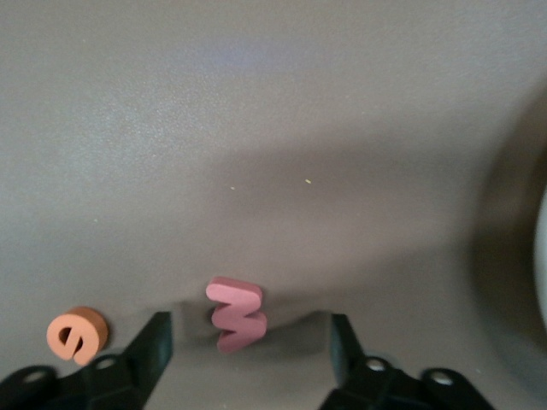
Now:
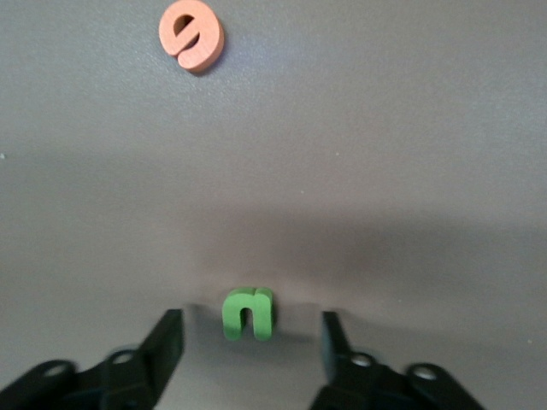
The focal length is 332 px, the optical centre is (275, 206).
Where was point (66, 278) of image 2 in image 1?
out of view
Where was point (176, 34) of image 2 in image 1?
[64, 341]
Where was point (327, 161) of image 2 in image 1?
[232, 377]
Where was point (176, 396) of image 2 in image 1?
out of view
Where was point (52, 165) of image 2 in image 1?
out of view
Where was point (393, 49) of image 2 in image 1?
[239, 277]
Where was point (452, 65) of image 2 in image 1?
[292, 270]
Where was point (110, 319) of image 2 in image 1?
out of view
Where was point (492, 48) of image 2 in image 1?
[318, 244]
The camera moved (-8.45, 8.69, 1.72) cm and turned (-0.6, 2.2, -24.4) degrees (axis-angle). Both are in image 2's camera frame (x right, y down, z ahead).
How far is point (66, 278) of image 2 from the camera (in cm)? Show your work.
Same point in image 1: out of view, so can't triangulate
Depth by eye ≈ 16.7 cm
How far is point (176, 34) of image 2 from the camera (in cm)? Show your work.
Same point in image 1: (64, 341)
Lens distortion: small
Corrected for the turn = (64, 341) rotated by (0.6, -2.2, 24.4) degrees = (9, 237)
Shift in y = 237 - 34 = 203 px
Pixels from centre = 237 - 206 = 31 px
Depth = (focal length * move down - pixels from centre * move ahead) / shift = (332 * 8.69 - 31 * 1.72) / 203 = (2885.08 - 53.32) / 203 = 2831.76 / 203 = 13.9 cm
